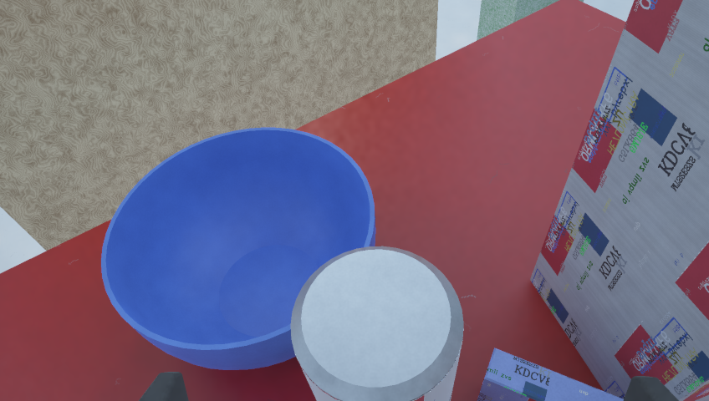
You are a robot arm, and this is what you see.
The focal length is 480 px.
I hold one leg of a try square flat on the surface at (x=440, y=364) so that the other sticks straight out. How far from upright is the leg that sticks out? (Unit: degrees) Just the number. 45
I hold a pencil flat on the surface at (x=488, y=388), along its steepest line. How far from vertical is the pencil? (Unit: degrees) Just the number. 0
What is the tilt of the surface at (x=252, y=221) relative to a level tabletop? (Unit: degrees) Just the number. 46
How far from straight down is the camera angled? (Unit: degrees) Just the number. 40
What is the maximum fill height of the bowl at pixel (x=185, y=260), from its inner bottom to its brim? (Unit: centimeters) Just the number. 7.2
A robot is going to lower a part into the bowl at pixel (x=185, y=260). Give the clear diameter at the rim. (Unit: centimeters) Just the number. 13.7
